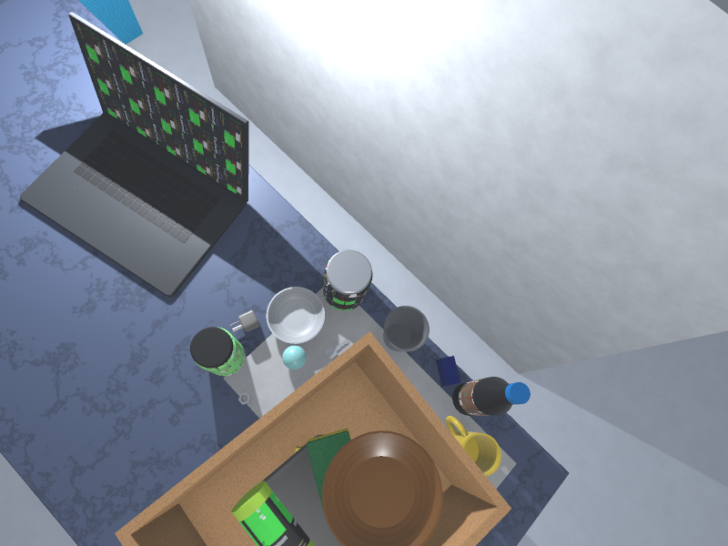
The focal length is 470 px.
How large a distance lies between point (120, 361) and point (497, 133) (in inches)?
31.87

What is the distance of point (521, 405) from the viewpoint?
1.634 meters

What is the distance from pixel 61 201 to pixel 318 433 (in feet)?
2.137

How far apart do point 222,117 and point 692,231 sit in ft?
2.523

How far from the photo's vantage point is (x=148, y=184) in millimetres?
923

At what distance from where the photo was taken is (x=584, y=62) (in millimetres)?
671

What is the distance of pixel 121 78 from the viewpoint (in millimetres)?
832

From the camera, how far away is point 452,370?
85.2 centimetres

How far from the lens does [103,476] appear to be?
77.9cm

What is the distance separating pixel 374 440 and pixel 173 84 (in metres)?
0.645

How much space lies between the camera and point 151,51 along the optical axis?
189.1 centimetres

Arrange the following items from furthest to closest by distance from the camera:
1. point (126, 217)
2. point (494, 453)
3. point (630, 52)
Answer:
point (126, 217)
point (494, 453)
point (630, 52)

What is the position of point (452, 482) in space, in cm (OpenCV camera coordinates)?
(15.2, 36.0, 80.7)

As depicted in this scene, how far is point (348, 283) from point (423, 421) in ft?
0.819

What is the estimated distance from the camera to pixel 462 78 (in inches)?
34.07

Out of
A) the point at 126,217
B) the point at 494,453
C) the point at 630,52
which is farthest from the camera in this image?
the point at 126,217

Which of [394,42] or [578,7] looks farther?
[394,42]

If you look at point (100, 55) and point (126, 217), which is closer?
point (100, 55)

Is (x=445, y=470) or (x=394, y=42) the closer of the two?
(x=445, y=470)

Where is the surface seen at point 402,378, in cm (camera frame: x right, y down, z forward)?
(5.4, 14.7, 65.8)

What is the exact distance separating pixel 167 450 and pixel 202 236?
388 mm

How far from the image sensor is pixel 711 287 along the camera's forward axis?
0.786 m

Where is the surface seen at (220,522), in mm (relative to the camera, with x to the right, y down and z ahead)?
(-236, 411, 774)
